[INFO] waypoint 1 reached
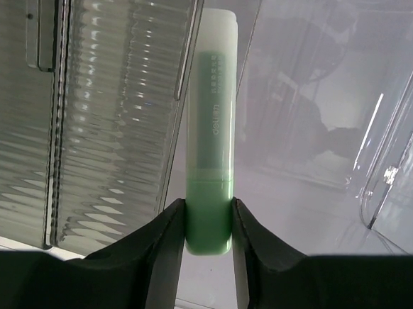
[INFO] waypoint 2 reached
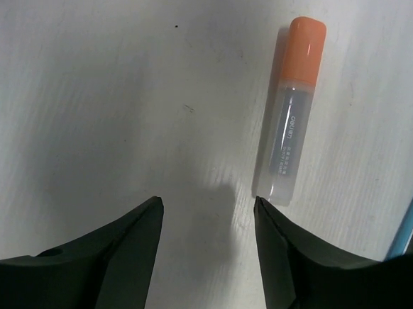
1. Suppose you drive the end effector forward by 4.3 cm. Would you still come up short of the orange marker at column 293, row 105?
Yep
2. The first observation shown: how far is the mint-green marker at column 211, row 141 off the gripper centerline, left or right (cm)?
Estimate: 0.2 cm right.
